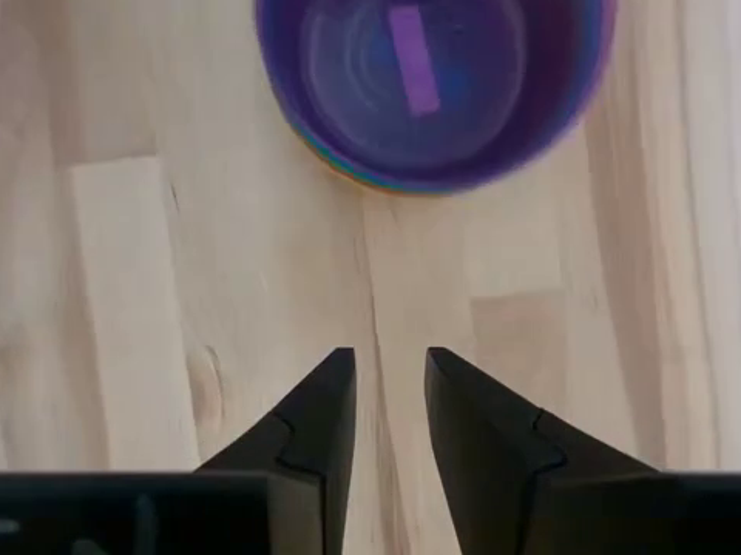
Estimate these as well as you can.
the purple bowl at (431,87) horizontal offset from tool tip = Right 2 centimeters.
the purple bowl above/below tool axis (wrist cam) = Up 6 centimeters.
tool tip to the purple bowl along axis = 13 centimeters.
